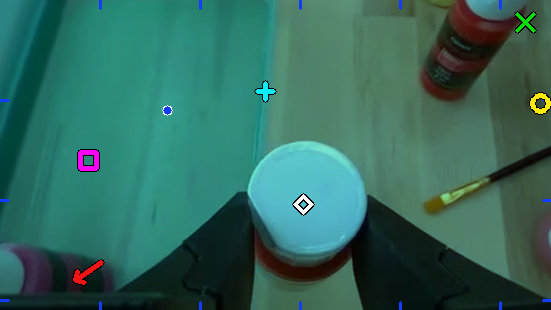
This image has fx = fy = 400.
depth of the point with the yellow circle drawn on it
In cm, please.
Roughly 26.0cm.
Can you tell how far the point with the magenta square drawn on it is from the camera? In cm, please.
Roughly 26.7cm.
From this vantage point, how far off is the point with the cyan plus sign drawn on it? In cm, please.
Roughly 27.8cm.
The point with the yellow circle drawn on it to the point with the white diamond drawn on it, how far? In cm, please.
Roughly 24.1cm.
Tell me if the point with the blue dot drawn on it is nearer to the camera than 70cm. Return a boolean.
True
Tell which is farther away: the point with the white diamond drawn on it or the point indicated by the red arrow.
The point indicated by the red arrow.
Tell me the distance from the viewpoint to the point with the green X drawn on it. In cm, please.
Roughly 28.1cm.
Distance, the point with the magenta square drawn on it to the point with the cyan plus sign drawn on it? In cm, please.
Roughly 12.8cm.
